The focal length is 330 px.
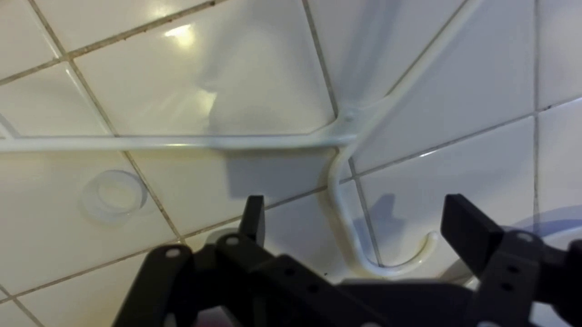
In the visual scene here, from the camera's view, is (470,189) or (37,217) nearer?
(37,217)

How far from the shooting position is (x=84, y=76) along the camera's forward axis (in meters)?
0.16

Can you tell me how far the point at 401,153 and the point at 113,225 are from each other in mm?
170

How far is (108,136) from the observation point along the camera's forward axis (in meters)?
0.17

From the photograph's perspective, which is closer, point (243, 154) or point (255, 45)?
point (255, 45)

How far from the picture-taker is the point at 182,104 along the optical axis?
16.6 cm

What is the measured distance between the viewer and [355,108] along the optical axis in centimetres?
17.7

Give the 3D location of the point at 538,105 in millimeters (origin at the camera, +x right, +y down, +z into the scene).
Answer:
(138, -34, 188)

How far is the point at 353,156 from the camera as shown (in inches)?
7.44

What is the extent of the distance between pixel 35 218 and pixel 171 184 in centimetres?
7.7

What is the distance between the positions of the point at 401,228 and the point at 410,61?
0.10 metres

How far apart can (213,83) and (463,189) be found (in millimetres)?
160

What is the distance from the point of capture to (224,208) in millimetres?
194

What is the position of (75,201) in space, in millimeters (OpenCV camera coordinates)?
(-118, 20, 182)

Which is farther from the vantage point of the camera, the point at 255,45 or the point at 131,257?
the point at 131,257

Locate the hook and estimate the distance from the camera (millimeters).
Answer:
[352,239], 208 millimeters

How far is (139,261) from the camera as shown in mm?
203

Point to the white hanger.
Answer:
(281, 142)

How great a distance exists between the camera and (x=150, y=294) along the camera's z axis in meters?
0.09
